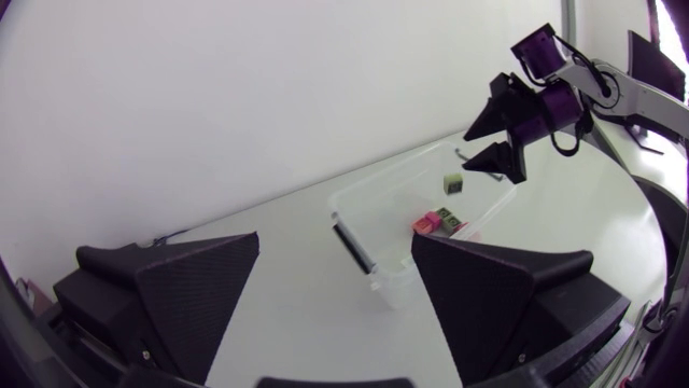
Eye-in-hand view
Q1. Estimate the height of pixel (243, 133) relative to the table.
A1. Pixel (243, 133) is 8.8 inches above the table.

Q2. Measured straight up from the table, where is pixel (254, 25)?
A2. Measured up from the table, pixel (254, 25) is at 18.7 inches.

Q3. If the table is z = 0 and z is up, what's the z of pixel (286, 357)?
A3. Measured up from the table, pixel (286, 357) is at 0.0 inches.

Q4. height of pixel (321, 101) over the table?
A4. Measured up from the table, pixel (321, 101) is at 9.4 inches.

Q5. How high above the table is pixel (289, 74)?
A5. Relative to the table, the height of pixel (289, 74) is 13.1 inches.

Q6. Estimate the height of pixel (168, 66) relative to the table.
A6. Measured up from the table, pixel (168, 66) is at 18.3 inches.

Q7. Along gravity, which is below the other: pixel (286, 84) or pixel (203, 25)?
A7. The one that's lower is pixel (286, 84).

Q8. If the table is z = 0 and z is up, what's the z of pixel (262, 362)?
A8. Measured up from the table, pixel (262, 362) is at 0.0 inches.

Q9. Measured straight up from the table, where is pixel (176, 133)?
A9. Pixel (176, 133) is 11.7 inches above the table.

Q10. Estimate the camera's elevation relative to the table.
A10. The lens's height over the table is 17.2 inches.

